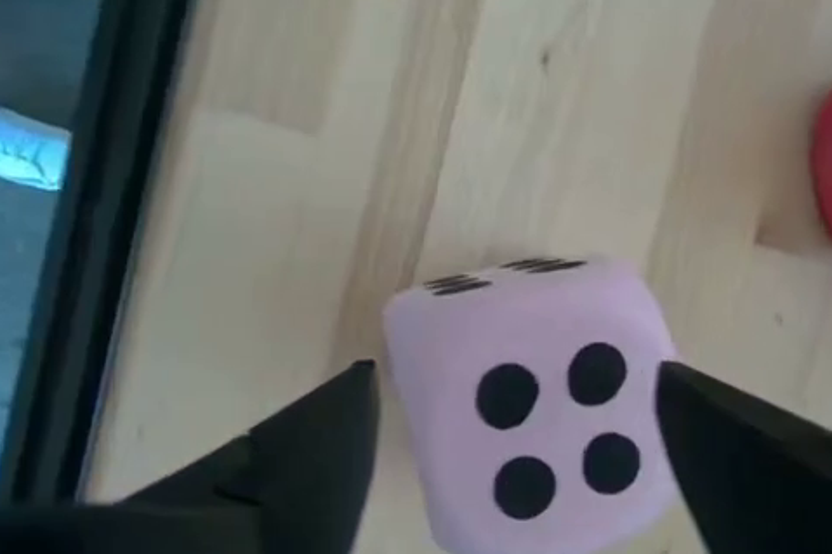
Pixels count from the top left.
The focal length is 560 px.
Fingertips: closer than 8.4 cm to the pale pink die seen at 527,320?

yes

